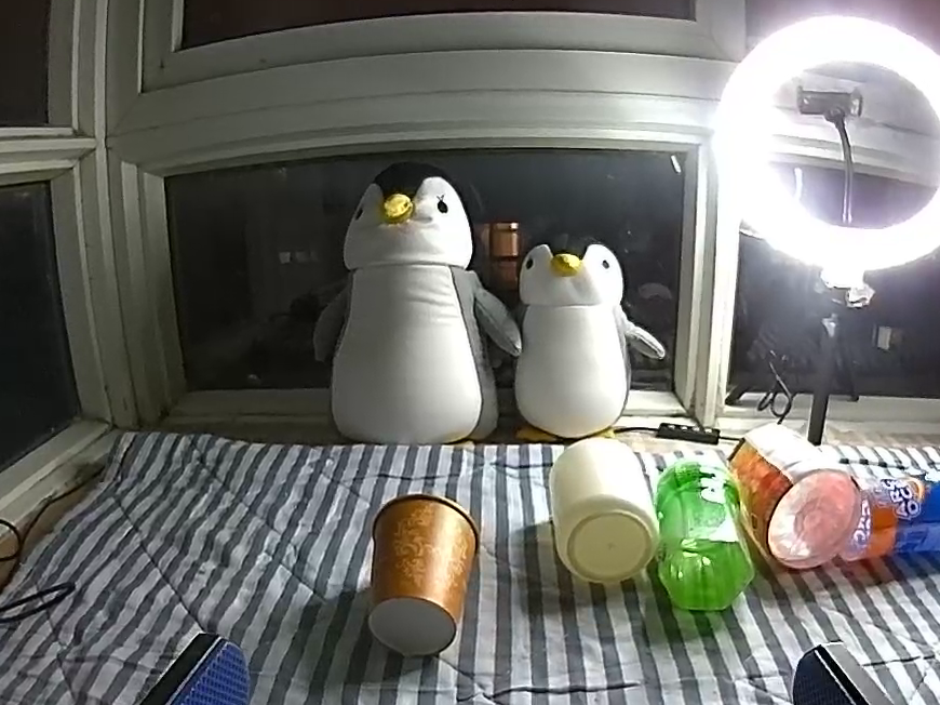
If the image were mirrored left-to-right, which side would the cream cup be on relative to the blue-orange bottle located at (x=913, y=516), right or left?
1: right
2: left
1

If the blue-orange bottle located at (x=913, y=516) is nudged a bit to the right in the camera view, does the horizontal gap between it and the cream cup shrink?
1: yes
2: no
2

